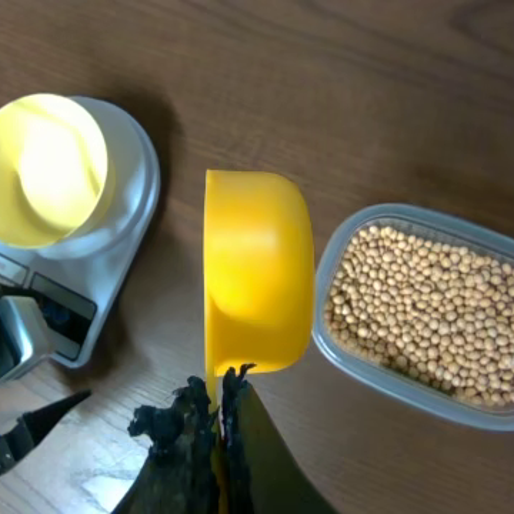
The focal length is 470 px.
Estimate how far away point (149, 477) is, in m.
0.064
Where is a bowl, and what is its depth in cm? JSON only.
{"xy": [424, 223], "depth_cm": 30.8}
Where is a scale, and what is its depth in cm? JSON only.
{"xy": [74, 270], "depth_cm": 39.6}
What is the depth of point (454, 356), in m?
0.300
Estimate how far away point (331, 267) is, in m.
0.316
